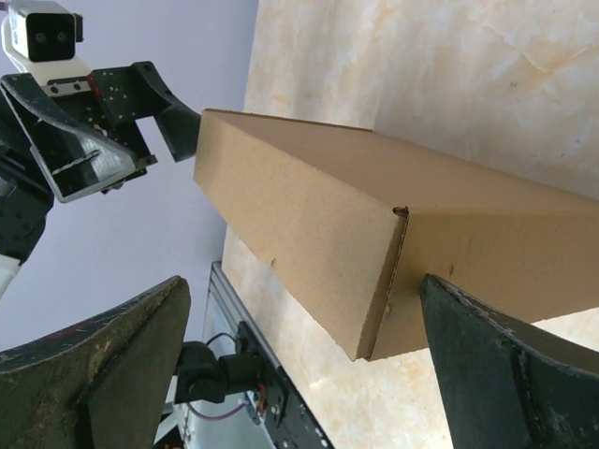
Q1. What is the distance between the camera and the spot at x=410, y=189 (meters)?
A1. 0.164 meters

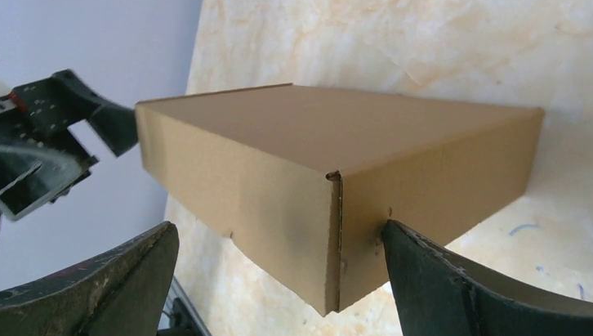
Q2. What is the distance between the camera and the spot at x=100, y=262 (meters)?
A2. 0.095 meters

